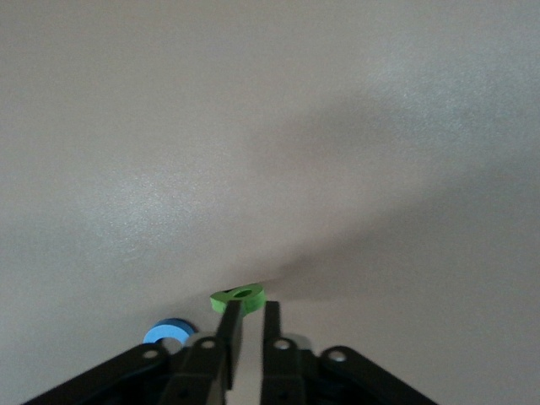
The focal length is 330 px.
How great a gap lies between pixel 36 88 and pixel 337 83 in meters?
0.17

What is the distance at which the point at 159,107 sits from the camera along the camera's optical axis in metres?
0.19

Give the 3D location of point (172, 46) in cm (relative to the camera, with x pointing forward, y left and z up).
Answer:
(18.1, 5.6, 8.9)

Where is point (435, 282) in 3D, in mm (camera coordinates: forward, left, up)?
(189, -95, -44)

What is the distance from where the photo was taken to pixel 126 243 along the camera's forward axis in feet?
0.65

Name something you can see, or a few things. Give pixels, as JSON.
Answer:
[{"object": "blue ring-shaped letter", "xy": [164, 329]}, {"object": "green letter", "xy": [224, 299]}]

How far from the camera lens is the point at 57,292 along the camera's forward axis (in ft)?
0.67

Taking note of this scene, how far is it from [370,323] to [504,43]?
0.560 ft

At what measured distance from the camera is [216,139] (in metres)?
0.19

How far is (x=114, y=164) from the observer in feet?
0.63

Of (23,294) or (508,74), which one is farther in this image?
(23,294)

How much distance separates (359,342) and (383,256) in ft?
0.18

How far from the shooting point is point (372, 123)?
7.12 inches

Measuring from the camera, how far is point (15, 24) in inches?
7.26

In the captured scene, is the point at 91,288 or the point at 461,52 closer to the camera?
the point at 461,52

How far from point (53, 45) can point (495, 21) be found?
0.797 feet

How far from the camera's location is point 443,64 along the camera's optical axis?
0.575ft
